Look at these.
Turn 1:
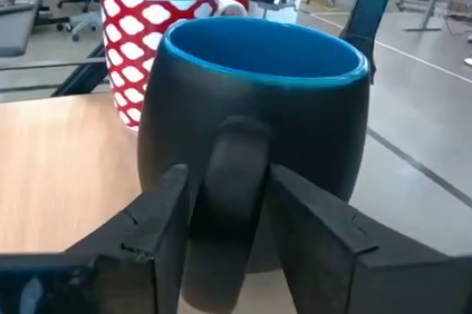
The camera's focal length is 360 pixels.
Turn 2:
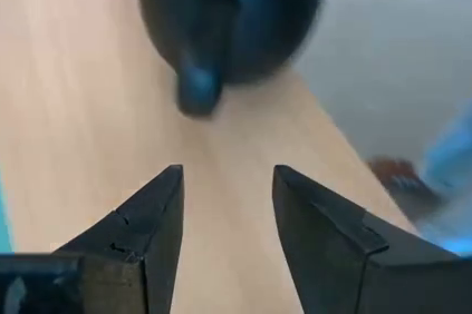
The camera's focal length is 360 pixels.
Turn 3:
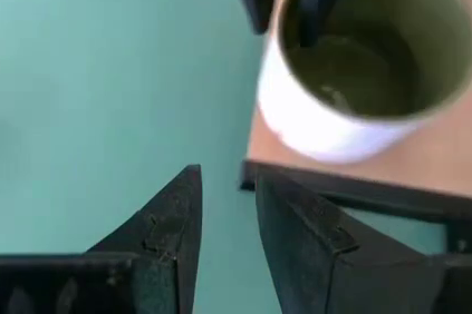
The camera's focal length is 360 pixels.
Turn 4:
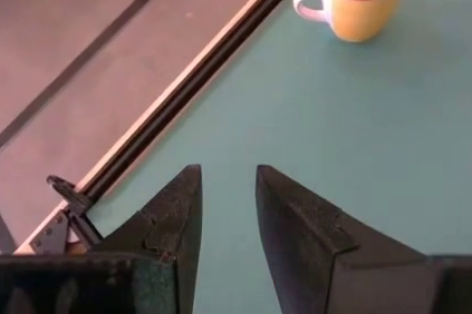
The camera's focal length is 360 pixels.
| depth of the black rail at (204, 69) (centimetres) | 50 |
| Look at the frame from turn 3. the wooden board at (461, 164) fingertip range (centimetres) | 21 |
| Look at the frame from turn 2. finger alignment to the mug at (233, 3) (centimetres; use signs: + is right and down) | [1, -5] |
